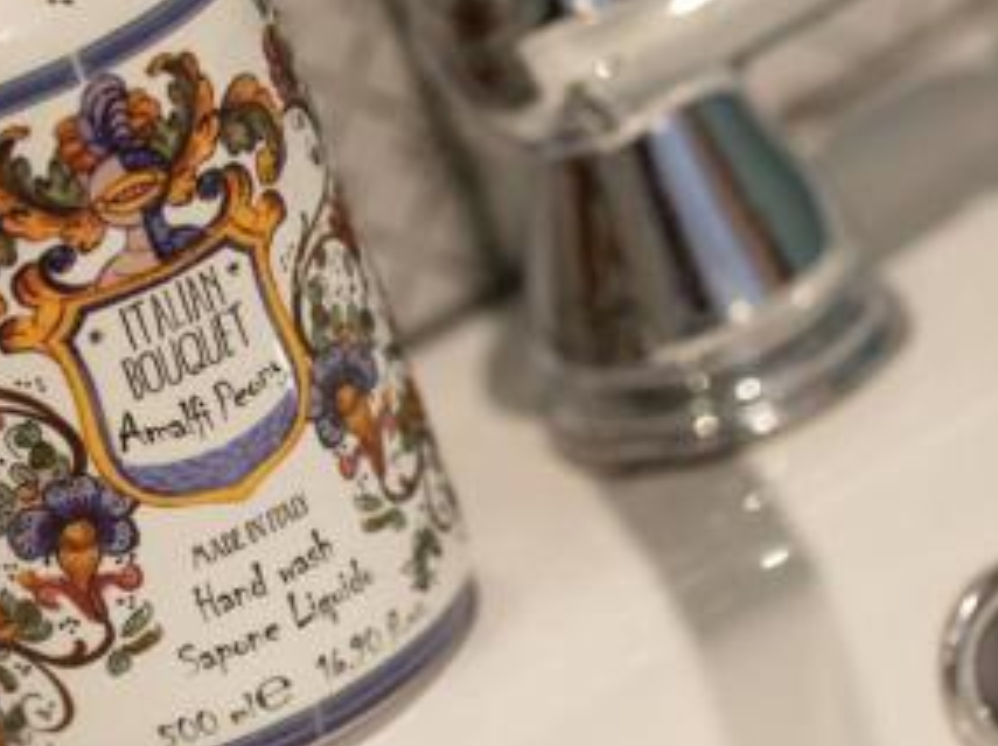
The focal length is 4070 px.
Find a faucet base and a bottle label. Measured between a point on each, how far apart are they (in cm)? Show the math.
Faucet base: pixel (723, 387), depth ≈ 60.5 cm
Bottle label: pixel (110, 415), depth ≈ 52.0 cm
Offset in the image plane ≈ 8.4 cm
Depth offset = 60.5 - 52.0 = 8.5 cm
Distance = √(offset in the image plane² + depth offset²) = √(8.4² + 8.5²) = 12.0 cm
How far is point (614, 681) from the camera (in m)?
0.566
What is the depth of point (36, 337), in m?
0.514
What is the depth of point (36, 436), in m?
0.519
